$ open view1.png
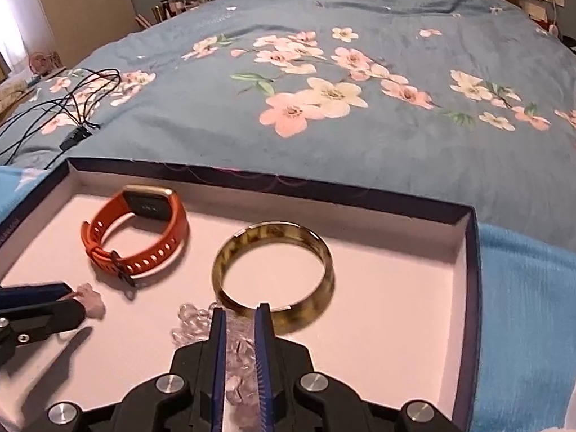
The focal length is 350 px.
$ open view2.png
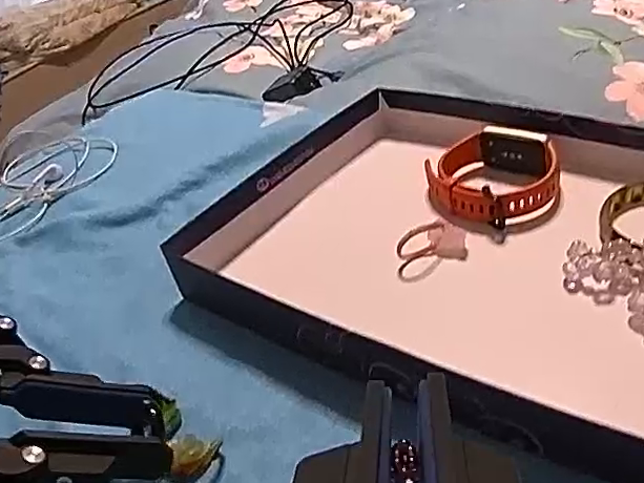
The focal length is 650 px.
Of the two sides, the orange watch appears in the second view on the right.
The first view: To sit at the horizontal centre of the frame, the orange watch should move right.
